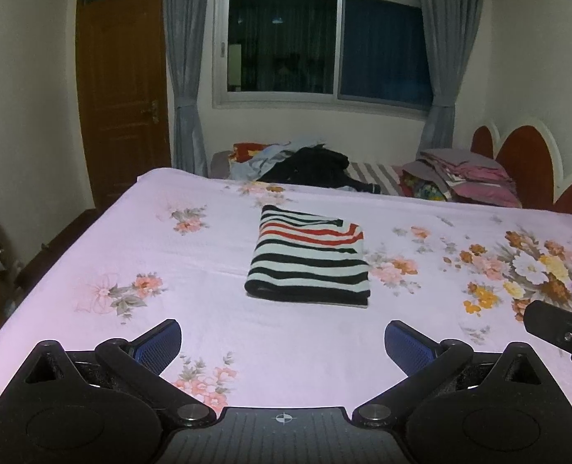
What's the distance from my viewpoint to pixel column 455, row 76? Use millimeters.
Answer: Maybe 1848 millimeters.
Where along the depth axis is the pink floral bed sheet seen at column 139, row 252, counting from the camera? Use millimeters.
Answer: The camera is 631 millimeters from the pink floral bed sheet seen at column 139, row 252.
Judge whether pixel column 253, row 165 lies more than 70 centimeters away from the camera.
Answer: yes
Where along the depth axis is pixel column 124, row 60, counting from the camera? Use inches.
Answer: Maybe 72.3 inches.
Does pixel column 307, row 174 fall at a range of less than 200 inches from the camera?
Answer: yes
